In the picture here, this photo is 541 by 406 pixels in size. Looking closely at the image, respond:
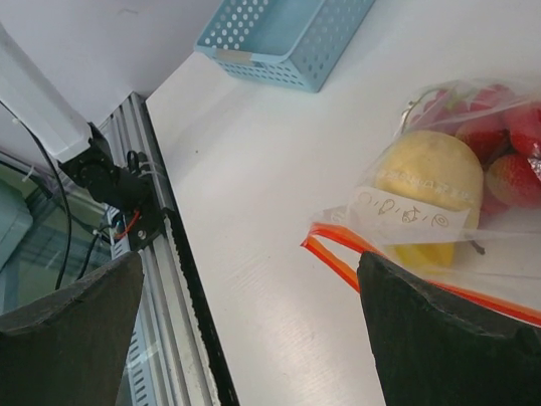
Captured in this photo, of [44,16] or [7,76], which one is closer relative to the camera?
[7,76]

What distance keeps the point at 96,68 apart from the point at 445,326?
85.7cm

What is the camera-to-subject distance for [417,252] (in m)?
0.32

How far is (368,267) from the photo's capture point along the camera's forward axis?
13.7 cm

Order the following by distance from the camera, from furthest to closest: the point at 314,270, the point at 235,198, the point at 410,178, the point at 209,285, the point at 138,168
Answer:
the point at 138,168 → the point at 235,198 → the point at 209,285 → the point at 314,270 → the point at 410,178

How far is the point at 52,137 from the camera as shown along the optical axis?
495 mm

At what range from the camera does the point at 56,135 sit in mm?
497

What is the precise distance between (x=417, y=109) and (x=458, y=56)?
10.1 centimetres

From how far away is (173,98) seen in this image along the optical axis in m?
0.74

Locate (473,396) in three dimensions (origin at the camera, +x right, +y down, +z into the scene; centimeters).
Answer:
(3.8, 3.6, 7.3)

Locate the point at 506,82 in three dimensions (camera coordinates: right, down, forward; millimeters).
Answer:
(228, -116, 390)

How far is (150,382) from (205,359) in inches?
3.62

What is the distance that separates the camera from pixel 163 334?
0.50m

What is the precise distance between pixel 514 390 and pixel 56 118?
0.54 m

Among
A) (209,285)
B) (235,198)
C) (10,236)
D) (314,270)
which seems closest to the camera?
(314,270)

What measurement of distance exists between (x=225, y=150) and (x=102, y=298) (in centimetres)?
49.4

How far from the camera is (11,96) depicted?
0.45 metres

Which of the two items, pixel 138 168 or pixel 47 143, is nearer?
pixel 47 143

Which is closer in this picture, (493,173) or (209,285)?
(493,173)

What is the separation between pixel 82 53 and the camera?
0.76 m

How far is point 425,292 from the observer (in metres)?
0.10

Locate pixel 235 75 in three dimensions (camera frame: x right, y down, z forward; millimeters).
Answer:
(-56, -204, 636)

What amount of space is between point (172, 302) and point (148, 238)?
0.394ft
